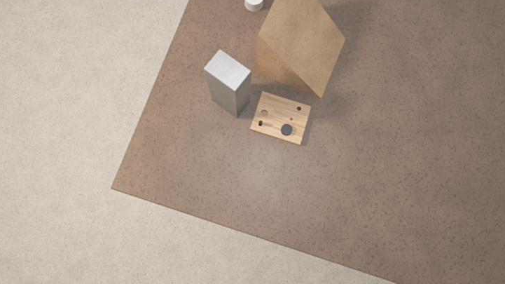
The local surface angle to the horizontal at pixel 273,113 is 0 deg.
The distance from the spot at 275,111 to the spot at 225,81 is 0.18 metres.
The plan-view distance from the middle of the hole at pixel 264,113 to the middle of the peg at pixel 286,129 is 0.05 metres.
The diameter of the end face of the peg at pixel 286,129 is 0.02 metres.
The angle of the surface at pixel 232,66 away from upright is 90 deg.
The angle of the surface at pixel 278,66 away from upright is 0 deg.
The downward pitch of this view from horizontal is 79 deg.
